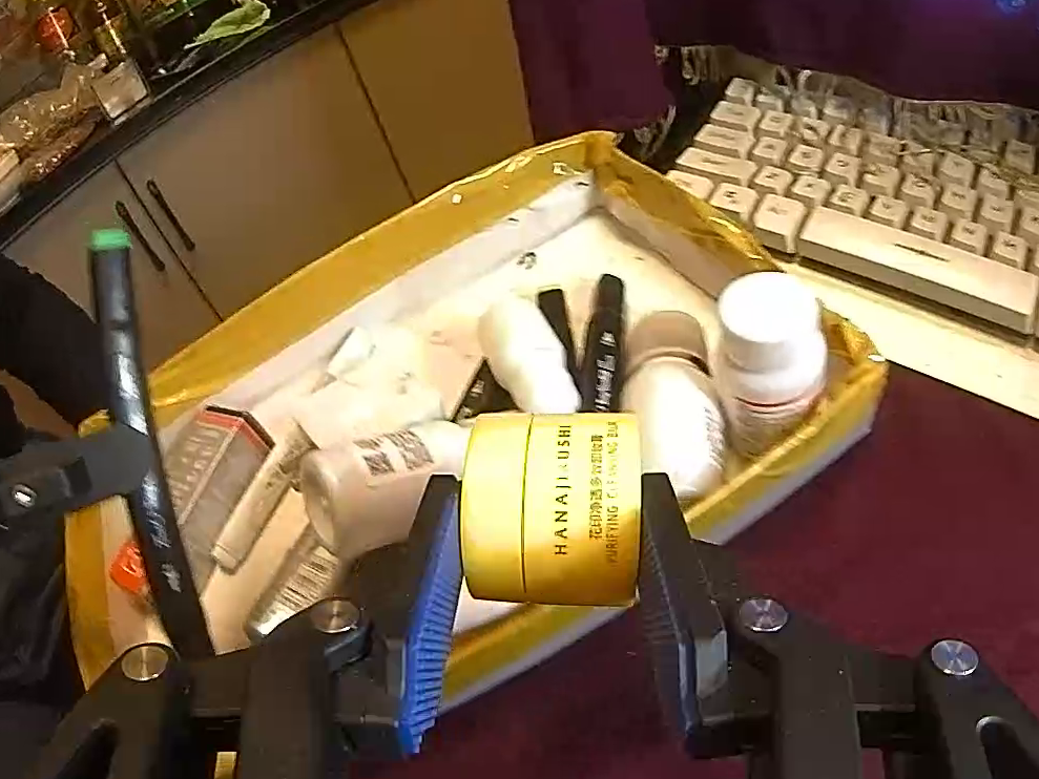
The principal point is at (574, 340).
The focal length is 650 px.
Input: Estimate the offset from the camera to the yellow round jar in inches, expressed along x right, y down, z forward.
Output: [0.0, 1.2, 4.2]
